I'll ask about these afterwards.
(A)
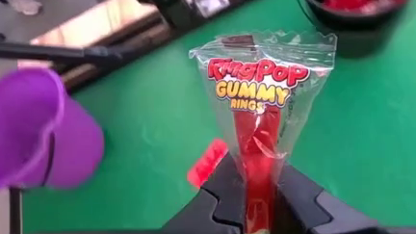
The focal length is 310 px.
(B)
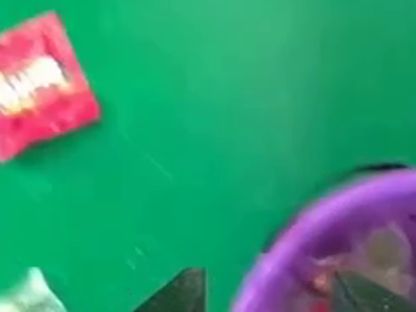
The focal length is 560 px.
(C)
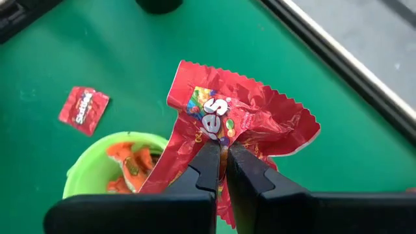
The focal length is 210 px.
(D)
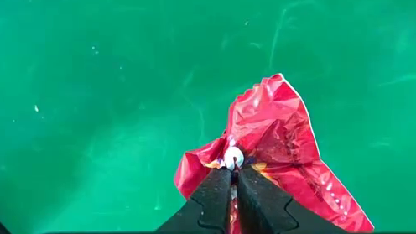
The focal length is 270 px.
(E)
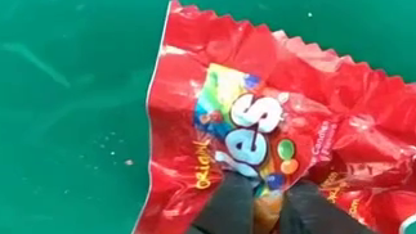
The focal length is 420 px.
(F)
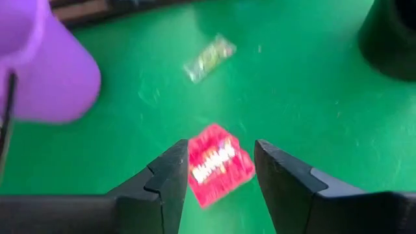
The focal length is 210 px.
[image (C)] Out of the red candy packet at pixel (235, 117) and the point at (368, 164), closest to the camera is the red candy packet at pixel (235, 117).
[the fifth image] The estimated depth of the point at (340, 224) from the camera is 7.4 cm.
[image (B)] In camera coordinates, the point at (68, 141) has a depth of 35.4 cm.
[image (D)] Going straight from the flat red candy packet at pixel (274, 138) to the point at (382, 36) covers 9.7 cm.
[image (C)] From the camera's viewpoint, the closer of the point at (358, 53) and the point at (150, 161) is the point at (150, 161).
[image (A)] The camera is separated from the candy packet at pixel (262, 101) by 8.3 cm.
